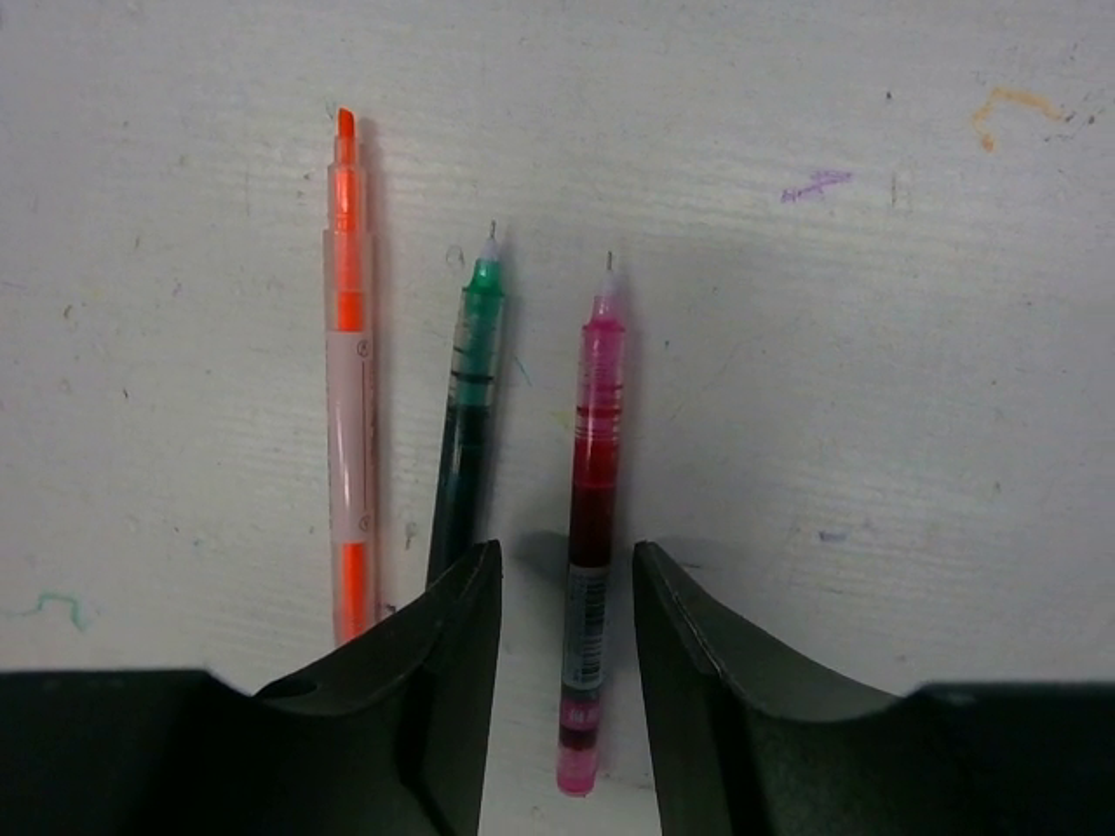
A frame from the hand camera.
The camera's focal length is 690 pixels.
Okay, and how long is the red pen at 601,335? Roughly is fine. 5 in
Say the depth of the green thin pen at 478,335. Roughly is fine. 6 in
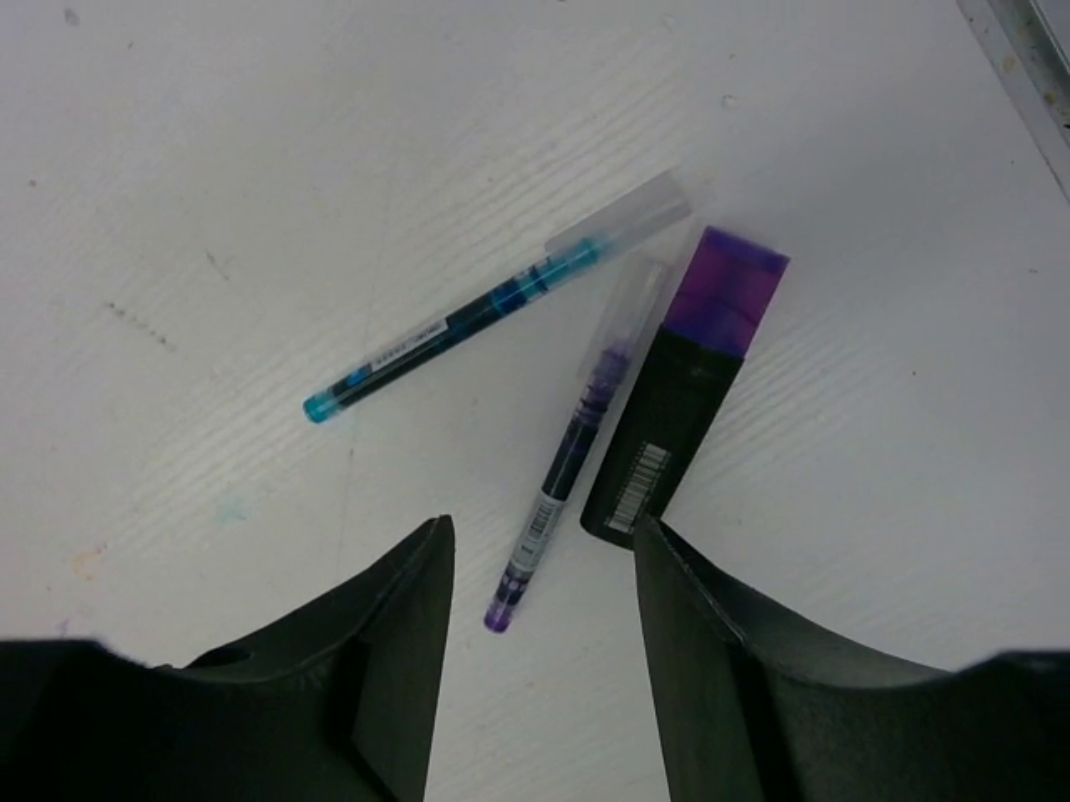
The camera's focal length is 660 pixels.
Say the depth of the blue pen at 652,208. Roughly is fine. 8 in
